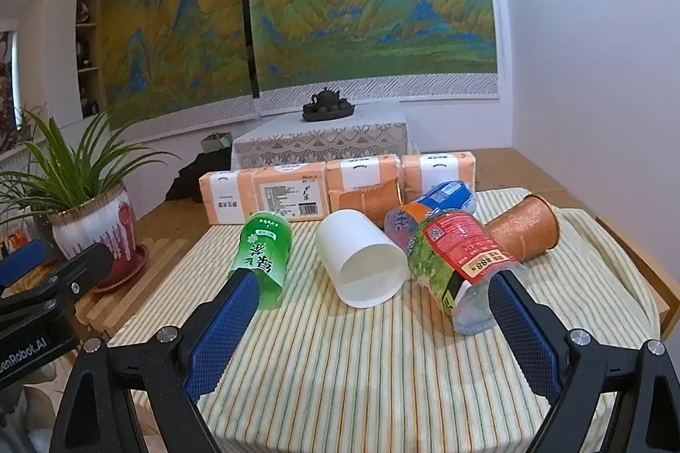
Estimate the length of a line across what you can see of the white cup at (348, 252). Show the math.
True span: about 11.1 cm
Edges: (319, 225), (393, 295)
Apparent span = sqrt((393 - 319)^2 + (295 - 225)^2) = 102 px
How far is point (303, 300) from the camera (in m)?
0.308
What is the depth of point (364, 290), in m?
0.299
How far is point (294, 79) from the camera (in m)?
1.735
